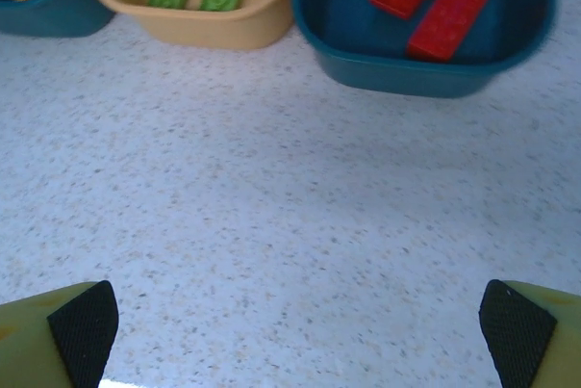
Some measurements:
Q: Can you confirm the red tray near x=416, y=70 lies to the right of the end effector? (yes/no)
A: yes
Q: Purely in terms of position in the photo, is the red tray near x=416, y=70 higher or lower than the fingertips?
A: higher
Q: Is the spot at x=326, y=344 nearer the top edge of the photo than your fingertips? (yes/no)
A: no
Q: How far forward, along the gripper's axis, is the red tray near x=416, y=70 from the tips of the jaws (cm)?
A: 16.1
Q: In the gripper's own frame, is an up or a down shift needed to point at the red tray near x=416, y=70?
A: up
